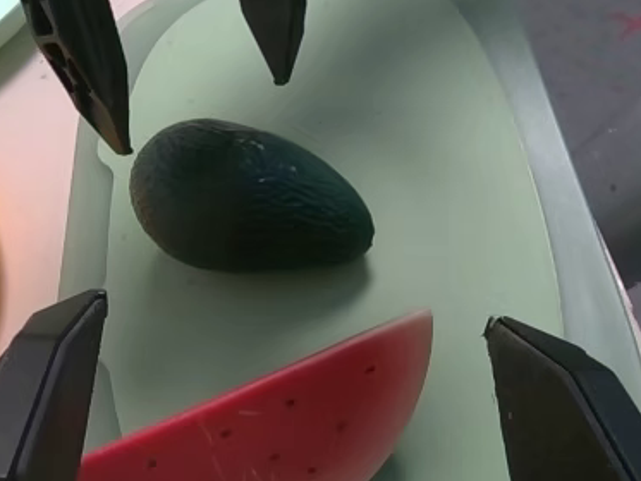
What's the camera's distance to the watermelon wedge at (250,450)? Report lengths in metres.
0.185
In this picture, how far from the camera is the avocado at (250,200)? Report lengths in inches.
9.4
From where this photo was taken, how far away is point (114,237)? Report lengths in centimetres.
29.9
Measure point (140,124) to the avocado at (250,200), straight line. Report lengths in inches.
4.8
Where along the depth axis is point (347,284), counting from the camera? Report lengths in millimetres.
271
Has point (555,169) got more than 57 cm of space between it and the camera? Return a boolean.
False
